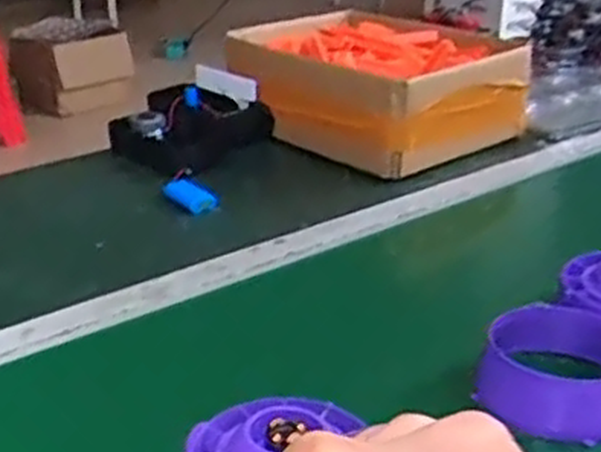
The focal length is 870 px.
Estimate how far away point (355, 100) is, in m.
1.181
